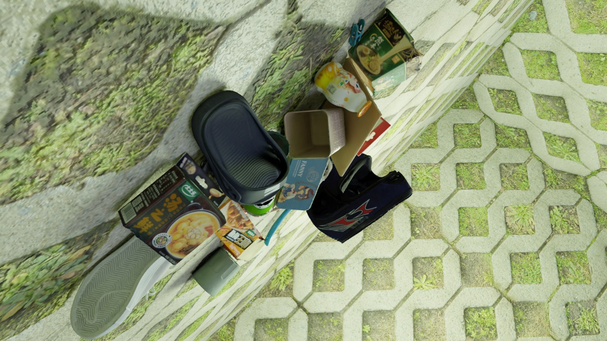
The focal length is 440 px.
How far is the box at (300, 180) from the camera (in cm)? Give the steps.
Opposite edges: (313, 158), (295, 210)
Actual span ≈ 12.4 cm
Apparent span = √((313 - 295)² + (210 - 158)²) = 55 px
Depth = focal length × actual span / apparent span = 440 × 12.4 / 55 = 99.2 cm
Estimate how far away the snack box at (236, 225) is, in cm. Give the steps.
Opposite edges: (218, 206), (254, 256)
Actual span ≈ 13.2 cm
Apparent span = √((254 - 218)² + (256 - 206)²) = 62 px
Depth = focal length × actual span / apparent span = 440 × 13.2 / 62 = 93.7 cm
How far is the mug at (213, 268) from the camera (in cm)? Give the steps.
Opposite edges: (199, 285), (231, 254)
Actual span ≈ 12.0 cm
Apparent span = √((231 - 199)² + (285 - 254)²) = 45 px
Depth = focal length × actual span / apparent span = 440 × 12.0 / 45 = 117.3 cm
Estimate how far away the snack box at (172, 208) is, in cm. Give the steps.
Opposite edges: (142, 241), (213, 181)
Actual span ≈ 13.6 cm
Apparent span = √((213 - 142)² + (241 - 181)²) = 93 px
Depth = focal length × actual span / apparent span = 440 × 13.6 / 93 = 64.3 cm
